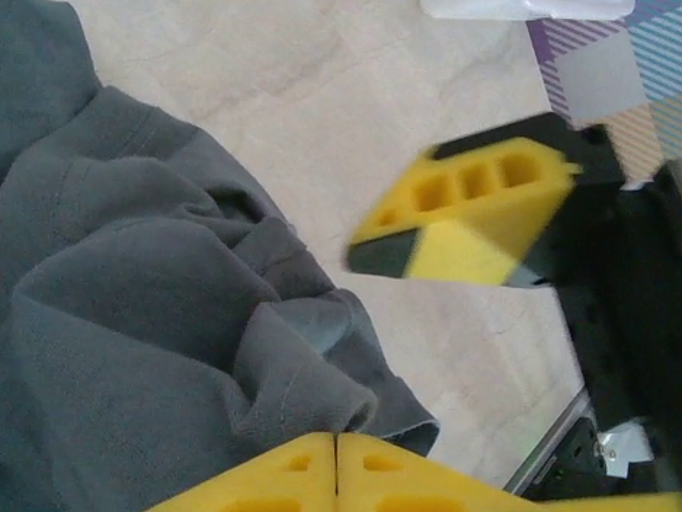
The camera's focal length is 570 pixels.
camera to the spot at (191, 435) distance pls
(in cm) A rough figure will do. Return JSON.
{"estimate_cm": 13}
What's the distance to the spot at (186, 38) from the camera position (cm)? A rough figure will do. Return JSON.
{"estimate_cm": 34}
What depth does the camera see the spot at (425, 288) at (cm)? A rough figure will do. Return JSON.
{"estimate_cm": 45}
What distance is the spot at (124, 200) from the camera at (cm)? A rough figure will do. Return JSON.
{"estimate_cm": 20}
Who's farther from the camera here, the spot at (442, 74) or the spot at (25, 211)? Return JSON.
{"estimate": "spot at (442, 74)"}
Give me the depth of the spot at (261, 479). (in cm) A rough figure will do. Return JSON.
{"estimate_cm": 7}
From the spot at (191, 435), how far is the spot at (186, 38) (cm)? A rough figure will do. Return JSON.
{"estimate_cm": 28}
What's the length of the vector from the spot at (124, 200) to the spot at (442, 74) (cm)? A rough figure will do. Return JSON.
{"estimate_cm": 38}
